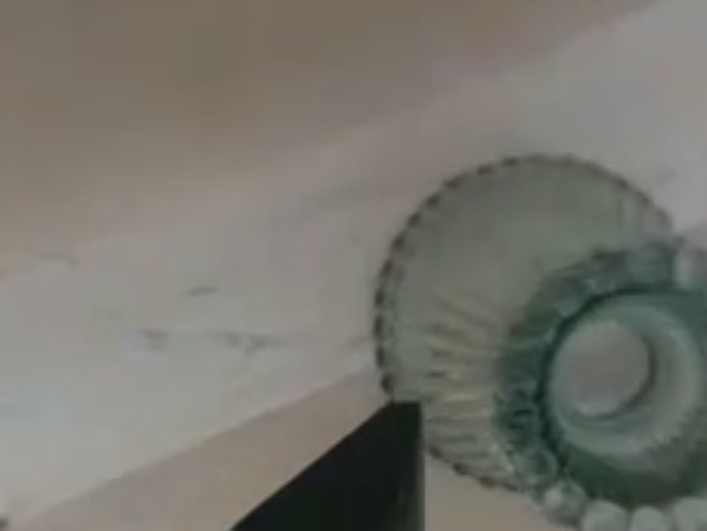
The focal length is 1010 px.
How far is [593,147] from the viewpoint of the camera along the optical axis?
20.5cm

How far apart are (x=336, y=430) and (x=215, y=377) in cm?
2.7

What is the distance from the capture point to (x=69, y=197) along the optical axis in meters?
0.21

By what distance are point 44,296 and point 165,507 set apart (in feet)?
0.16

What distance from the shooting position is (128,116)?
208mm

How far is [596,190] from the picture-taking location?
20.3 cm

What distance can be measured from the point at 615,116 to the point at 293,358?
0.274 ft

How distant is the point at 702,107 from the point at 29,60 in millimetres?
137

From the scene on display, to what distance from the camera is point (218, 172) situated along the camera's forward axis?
20.8 cm

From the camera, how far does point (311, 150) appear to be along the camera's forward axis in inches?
8.15

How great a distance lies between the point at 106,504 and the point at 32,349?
0.04 meters

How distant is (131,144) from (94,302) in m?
0.03

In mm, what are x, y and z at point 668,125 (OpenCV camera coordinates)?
(66, -29, 204)

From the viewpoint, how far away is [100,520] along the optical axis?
0.698 ft

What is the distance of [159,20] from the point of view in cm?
20.6

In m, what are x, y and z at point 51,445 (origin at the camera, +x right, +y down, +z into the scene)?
(-0.060, 0.036, 0.212)

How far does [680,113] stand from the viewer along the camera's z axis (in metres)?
0.20

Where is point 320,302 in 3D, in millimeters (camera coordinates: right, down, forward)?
(-6, 8, 209)
